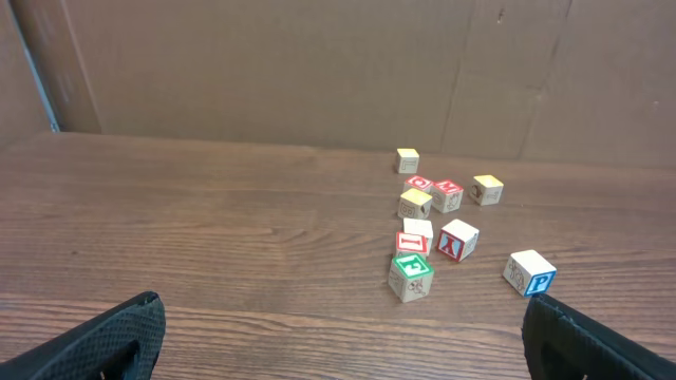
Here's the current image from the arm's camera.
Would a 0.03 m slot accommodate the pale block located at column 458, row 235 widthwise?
no
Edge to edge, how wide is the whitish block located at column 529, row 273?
That'd be about 0.046 m.
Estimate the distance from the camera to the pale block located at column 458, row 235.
I'd estimate 0.362 m.
